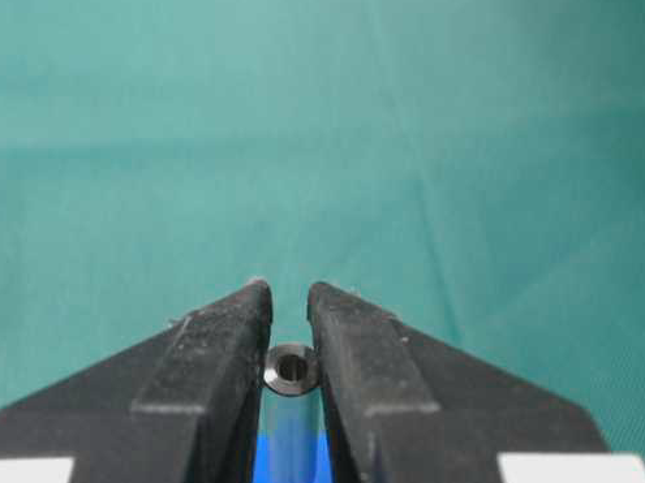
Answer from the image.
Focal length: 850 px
[request] I need the actual distance from the surface at x=133, y=314 to the surface at x=159, y=67, not the on-screen one. Give it in mm. A rough figure will do. Digits only.
[reply] 133
[request] Under 200 mm from the camera, the surface at x=159, y=67? Write 1 for yes and 0 for no.
[reply] 0
[request] What is the depth value of the surface at x=184, y=262, in mm? A rough figure will do. Digits only.
[reply] 310
[request] Not the pixel distance, the real one: how far is the surface at x=411, y=284 from the surface at x=619, y=346, in mm? A rough figure will do. Digits only.
[reply] 77
[request] the surface at x=133, y=314 vs the surface at x=216, y=339, which is further away
[reply] surface at x=133, y=314
[request] dist the surface at x=184, y=262 to the surface at x=216, y=339, in mm? A rough figure will do. Digits only.
[reply] 204
